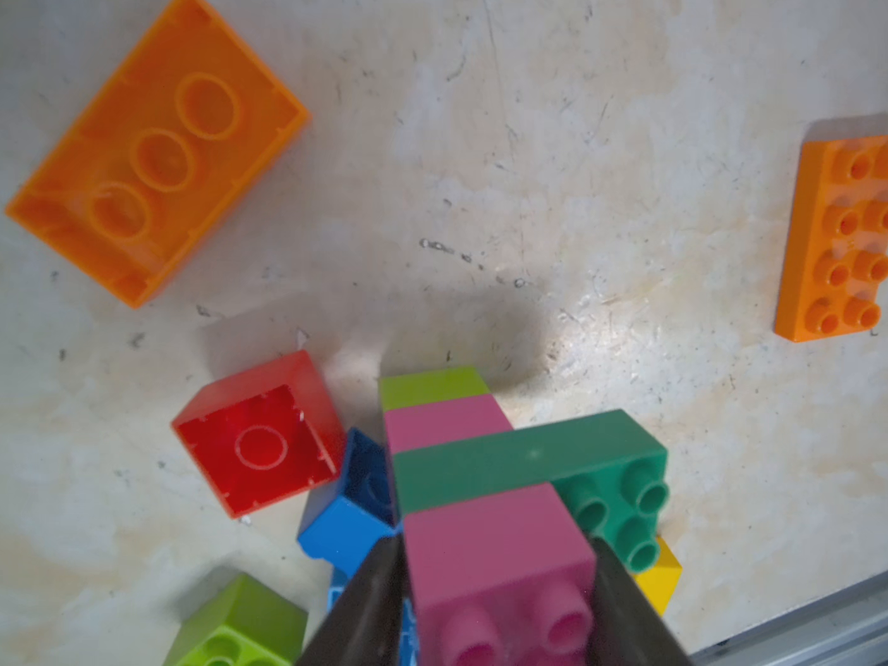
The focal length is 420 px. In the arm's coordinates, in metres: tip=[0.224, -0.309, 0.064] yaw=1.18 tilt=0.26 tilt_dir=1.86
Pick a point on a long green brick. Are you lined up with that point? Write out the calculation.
Long green brick: at (444, 385)
Going straight down, the gripper lands at: (447, 419)
Gap right in the image ≈ -0.002 m
Gap up in the image ≈ 0.018 m
Image right, in the arm's axes = (cos(yaw), sin(yaw)) = (cos(1.18), sin(1.18)) = (0.381, 0.925)
Image up, in the arm's axes = (-sin(yaw), cos(yaw)) = (-0.925, 0.381)
Move = gap right · image right + gap up · image up = -0.002 · (0.381, 0.925) + 0.018 · (-0.925, 0.381) = (-0.017, 0.005) m
Target = tip + move = (0.224, -0.309) + (-0.017, 0.005) = (0.207, -0.304) m
Length of the move = √((-0.017)² + 0.005²) = 0.018 m
Lined up (within 0.02 m)? 0.018 < 0.02, so yes
